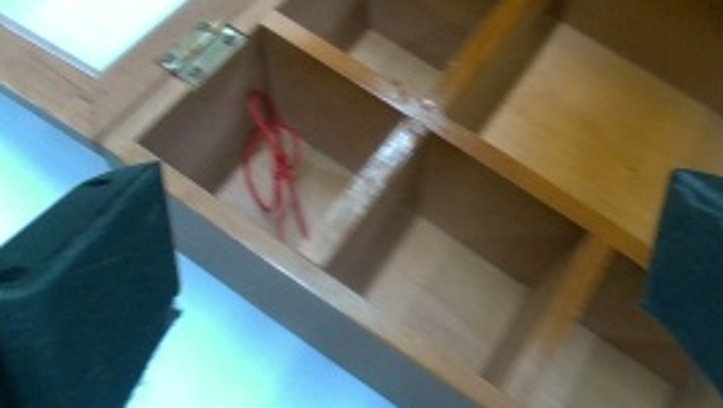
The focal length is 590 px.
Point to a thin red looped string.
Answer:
[273,159]

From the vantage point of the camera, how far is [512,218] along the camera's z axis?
187 millimetres

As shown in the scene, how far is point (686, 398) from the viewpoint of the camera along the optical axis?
18.6 centimetres

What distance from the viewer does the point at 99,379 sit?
75mm

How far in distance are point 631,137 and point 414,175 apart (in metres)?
0.113

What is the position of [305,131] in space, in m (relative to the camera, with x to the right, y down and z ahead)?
(-0.021, -0.026, 0.223)

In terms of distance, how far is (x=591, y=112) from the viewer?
10.03 inches

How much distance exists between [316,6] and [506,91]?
0.281ft

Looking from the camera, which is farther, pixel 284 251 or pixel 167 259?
pixel 284 251

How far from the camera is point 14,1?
0.262 metres

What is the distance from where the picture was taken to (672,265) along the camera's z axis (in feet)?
0.295

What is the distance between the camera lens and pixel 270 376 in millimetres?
190

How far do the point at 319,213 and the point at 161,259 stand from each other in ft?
0.416

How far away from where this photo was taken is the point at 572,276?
0.531 feet

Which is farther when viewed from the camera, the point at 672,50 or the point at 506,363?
the point at 672,50

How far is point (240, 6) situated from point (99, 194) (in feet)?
0.414

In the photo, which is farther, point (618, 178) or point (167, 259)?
point (618, 178)

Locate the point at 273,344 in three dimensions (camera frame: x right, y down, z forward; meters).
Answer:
(-0.030, 0.047, 0.195)
